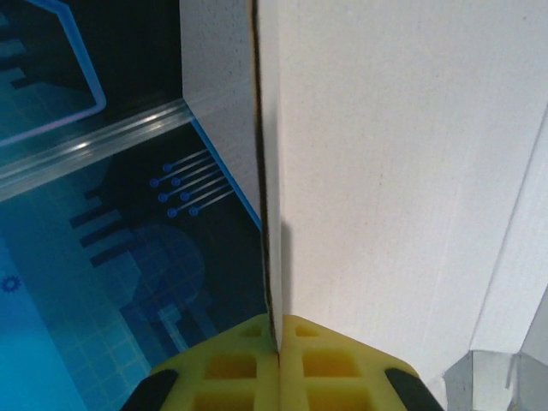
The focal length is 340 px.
Question: please estimate depth for the spot at pixel [167, 83]
In m, please. Just the number.
Answer: 0.653

Question: What's the distance between the spot at pixel [151, 238] and the spot at pixel [168, 253]? In m, please. Just the number.
Answer: 0.044

Question: Is the spot at pixel [208, 380] nearer to the point the photo was taken from than the spot at pixel [109, 105]?
Answer: yes

Question: Estimate how far from the lens the spot at pixel [58, 157] is. In m, please. Just the number.
Answer: 0.639

Question: Depth estimate for the spot at pixel [151, 238], please. In m, please. Just the number.
Answer: 0.653

Question: Distance between the spot at pixel [208, 380] and the spot at pixel [167, 83] please
In m, please. Just the number.
Answer: 0.683

Question: How far is the spot at pixel [168, 253] from where the picture was taken? In m, please. Just the number.
Answer: 0.651

